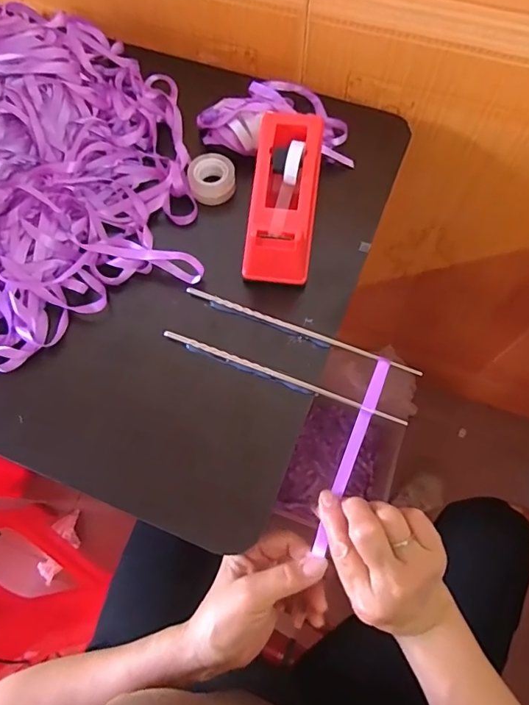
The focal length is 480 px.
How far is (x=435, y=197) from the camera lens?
2.209 feet

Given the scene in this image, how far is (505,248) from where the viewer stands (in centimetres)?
70.6

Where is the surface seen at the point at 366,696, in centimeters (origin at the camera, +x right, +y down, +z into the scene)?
(12.6, 42.8, 59.2)

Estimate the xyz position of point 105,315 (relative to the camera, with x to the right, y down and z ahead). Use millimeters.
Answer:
(-154, -36, 454)

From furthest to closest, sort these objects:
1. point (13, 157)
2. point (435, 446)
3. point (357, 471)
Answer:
point (435, 446) > point (357, 471) > point (13, 157)

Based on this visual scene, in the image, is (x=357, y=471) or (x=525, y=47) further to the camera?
(x=357, y=471)

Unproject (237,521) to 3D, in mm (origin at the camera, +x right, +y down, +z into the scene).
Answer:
(-22, 137, 382)

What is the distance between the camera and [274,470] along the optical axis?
0.391 metres

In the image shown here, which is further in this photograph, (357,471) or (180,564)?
(357,471)

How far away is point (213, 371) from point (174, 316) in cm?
6.9

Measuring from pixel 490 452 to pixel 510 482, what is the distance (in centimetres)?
8.1

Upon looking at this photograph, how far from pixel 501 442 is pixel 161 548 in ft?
2.924

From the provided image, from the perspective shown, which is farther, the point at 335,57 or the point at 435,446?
the point at 435,446

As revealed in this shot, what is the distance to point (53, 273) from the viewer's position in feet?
1.487

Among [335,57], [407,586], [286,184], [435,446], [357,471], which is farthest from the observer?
[435,446]

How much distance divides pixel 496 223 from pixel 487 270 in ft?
0.555

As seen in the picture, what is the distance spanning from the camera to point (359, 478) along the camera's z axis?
108.2cm

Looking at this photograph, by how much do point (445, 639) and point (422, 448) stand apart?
0.877 m

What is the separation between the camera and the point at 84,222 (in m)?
0.460

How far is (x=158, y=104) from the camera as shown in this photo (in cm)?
52.9

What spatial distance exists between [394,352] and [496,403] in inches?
10.85

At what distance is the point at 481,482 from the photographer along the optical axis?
117.1 cm

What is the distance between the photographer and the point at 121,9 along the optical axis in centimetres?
58.7
